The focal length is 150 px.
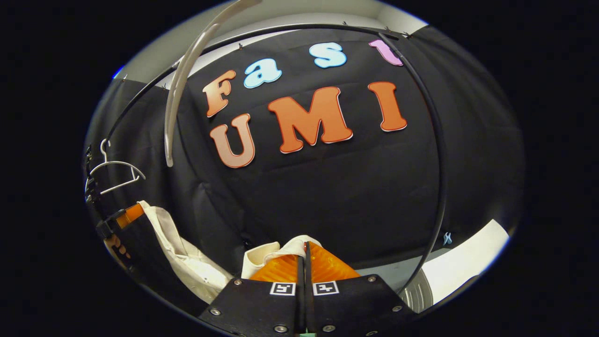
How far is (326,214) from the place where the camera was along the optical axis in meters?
0.870

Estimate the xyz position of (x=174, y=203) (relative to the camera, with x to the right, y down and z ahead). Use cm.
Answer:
(-85.7, 23.9, 72.2)

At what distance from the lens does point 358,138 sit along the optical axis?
679 millimetres

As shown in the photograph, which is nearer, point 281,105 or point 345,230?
point 281,105

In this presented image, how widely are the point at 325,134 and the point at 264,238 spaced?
100.0 cm

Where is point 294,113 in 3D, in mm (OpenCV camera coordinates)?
(-30, -332, 700)

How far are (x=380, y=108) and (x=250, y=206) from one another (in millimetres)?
1058

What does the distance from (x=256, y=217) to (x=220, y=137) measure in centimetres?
67.6

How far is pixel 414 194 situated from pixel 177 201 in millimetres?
1534

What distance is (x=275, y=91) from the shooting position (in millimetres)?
700

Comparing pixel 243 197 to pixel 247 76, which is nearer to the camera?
pixel 247 76

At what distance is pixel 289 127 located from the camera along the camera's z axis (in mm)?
728

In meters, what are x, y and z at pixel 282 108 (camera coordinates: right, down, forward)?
(-0.094, -0.371, 0.706)

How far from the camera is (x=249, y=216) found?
3.450 ft

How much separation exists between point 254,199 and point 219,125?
609mm

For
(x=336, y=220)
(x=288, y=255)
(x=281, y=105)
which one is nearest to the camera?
(x=288, y=255)

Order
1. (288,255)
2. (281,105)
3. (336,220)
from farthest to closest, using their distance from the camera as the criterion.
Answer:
1. (336,220)
2. (281,105)
3. (288,255)

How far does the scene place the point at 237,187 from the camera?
970 mm

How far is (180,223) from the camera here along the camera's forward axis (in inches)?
27.96

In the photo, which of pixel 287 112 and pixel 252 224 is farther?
pixel 252 224

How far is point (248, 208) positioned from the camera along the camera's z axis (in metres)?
1.012

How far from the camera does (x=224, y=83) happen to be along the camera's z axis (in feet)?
2.509

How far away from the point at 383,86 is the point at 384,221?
3.010 ft
